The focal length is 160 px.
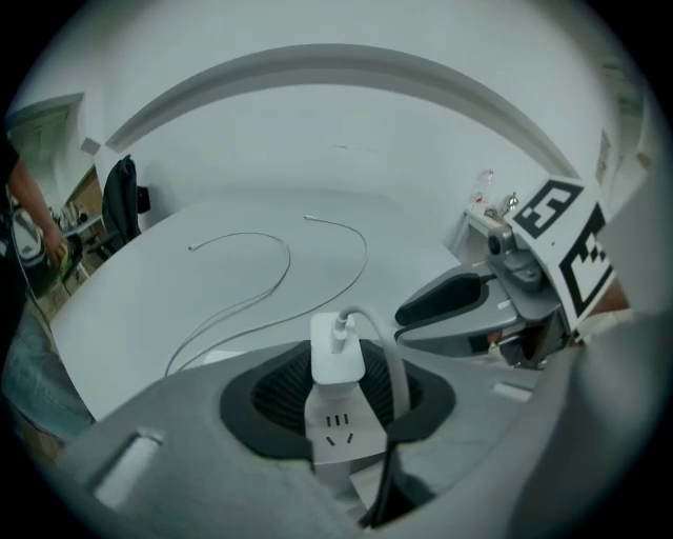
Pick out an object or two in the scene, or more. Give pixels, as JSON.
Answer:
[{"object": "white cable", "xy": [393, 351]}]

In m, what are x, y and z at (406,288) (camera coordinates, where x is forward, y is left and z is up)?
(0.250, -0.119, -0.037)

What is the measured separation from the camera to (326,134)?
0.71m

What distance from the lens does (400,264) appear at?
30.5 cm

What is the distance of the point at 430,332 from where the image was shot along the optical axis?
109 millimetres

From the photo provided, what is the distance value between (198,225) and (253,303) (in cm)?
41.8

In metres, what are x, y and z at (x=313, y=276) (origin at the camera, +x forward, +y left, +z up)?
(0.259, 0.035, -0.016)

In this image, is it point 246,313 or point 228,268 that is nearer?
point 246,313

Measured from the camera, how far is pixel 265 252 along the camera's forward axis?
1.009 ft

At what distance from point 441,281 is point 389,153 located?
0.90m

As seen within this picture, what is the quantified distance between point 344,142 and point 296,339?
955 mm

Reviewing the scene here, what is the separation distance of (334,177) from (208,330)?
0.93 metres

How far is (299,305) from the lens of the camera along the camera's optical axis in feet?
0.69

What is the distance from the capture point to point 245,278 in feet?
0.79

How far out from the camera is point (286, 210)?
0.52 metres

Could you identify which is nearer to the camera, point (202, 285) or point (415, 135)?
point (202, 285)

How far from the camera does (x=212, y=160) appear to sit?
31.10 inches

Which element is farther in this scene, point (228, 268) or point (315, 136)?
point (315, 136)
